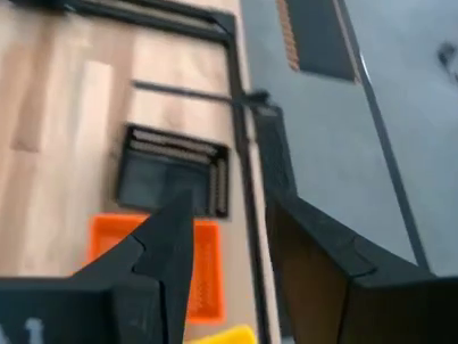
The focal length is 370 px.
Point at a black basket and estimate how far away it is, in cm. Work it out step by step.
Location: (174, 163)
Edge pixels: (119, 164), (227, 182)
Apparent span = √((227 − 119)² + (182 − 164)²) = 109 px
Physical span ≈ 15.6 cm
Distance = focal length × physical span ÷ apparent span = 370 × 15.6 ÷ 109 = 53.0 cm
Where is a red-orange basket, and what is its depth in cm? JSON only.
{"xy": [114, 226], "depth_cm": 42.9}
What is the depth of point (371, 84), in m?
2.313
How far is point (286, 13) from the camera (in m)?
2.369
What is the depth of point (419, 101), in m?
2.412
